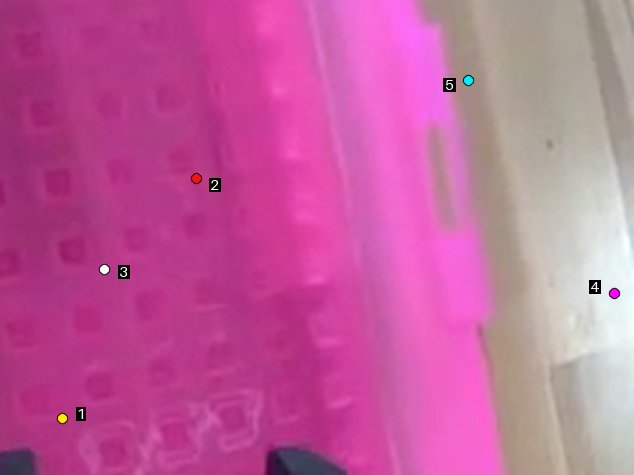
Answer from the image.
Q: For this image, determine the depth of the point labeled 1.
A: 24 cm.
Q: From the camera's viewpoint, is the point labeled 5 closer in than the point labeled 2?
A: Nope.
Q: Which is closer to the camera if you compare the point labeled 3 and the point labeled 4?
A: The point labeled 3.
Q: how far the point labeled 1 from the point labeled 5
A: 16 cm.
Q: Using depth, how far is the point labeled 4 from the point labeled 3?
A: 18 cm.
